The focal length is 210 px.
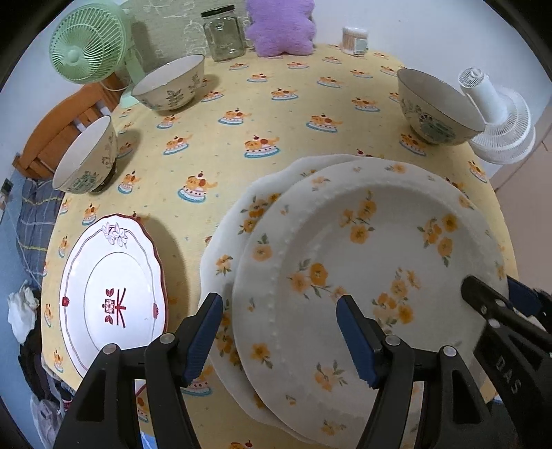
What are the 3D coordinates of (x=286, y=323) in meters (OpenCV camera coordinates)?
(0.005, 0.046, 0.113)

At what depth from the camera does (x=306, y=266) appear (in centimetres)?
13.2

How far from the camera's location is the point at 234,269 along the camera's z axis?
129 millimetres

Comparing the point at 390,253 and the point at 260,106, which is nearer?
the point at 390,253

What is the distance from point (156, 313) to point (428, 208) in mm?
215

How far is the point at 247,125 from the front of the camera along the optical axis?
0.23 meters

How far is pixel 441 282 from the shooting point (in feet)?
0.42

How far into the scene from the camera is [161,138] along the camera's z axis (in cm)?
24.3

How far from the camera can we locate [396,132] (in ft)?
0.69

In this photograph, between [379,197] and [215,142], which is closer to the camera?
[379,197]

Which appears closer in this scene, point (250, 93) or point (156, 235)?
point (156, 235)

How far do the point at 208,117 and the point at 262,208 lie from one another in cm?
19.9

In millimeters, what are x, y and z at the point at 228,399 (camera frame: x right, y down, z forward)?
(-39, 124, 130)

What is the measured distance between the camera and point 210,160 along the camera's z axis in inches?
8.42

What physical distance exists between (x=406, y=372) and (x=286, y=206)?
0.11 metres

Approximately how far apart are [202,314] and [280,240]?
0.196 feet

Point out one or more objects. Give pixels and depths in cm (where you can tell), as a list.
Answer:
- purple plush (281, 25)
- small container (355, 39)
- green fan (88, 43)
- scalloped floral plate (234, 241): 13.7 cm
- glass jar (224, 33)
- red-trimmed white plate (110, 296): 16.2 cm

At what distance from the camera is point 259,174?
0.20 m
